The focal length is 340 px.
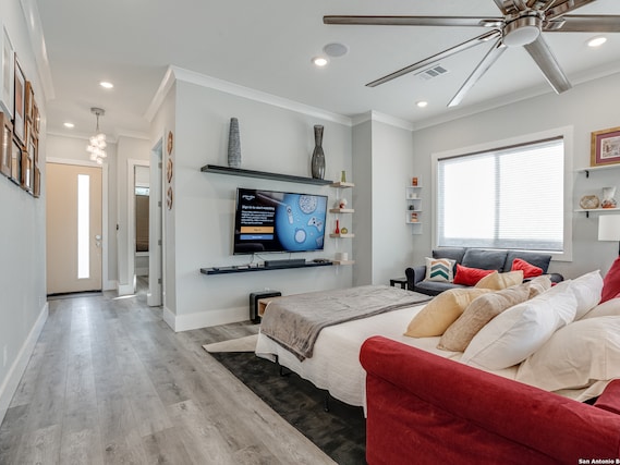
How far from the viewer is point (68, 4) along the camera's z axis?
2.81 meters

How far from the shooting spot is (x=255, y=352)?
3.00m

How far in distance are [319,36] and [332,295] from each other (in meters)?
2.41

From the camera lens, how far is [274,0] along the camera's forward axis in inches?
106

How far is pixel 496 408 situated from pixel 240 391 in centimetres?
191

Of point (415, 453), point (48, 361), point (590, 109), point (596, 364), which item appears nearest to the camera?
point (596, 364)

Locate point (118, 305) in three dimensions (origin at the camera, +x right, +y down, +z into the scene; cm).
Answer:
(-292, 111, 527)

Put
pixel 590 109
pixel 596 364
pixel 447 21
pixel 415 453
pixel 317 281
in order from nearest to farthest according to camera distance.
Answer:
pixel 596 364
pixel 415 453
pixel 447 21
pixel 590 109
pixel 317 281

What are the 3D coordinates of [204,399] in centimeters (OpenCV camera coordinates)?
(-72, 115, 235)

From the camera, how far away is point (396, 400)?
4.40 ft

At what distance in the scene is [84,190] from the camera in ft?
21.1

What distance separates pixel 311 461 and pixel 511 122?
4.69 metres

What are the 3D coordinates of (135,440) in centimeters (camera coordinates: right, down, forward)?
(-96, 116, 191)

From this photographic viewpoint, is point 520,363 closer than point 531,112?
Yes

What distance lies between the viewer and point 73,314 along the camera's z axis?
15.6 feet

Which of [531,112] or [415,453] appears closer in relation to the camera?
[415,453]

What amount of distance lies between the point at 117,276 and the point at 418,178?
231 inches

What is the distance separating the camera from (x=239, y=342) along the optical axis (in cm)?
348

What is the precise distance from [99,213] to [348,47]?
5607 millimetres

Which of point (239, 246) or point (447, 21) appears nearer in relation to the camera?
point (447, 21)

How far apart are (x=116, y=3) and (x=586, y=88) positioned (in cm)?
484

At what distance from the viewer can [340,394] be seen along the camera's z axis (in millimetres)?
1942

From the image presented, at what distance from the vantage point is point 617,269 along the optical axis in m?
2.27
